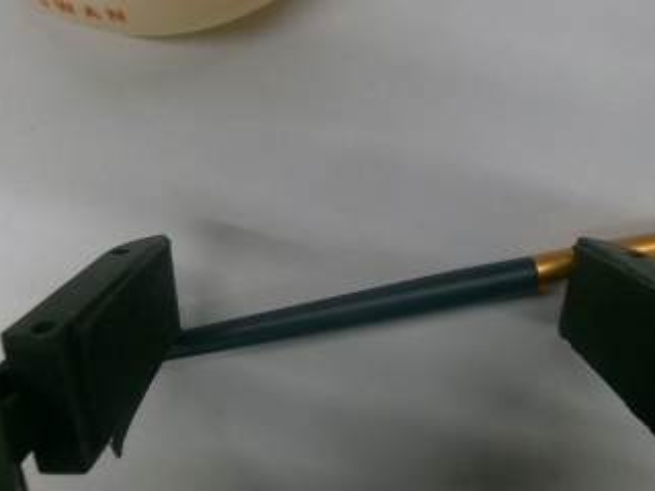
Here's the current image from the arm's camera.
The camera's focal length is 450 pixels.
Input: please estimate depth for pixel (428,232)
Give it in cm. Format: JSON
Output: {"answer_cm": 10.4}
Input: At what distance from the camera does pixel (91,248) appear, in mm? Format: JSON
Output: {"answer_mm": 107}
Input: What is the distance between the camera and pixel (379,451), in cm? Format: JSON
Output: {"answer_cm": 10.4}
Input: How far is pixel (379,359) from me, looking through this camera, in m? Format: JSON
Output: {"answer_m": 0.104}
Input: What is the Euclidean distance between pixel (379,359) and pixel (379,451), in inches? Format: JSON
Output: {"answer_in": 0.9}
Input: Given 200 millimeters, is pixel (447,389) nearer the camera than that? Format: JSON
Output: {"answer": true}
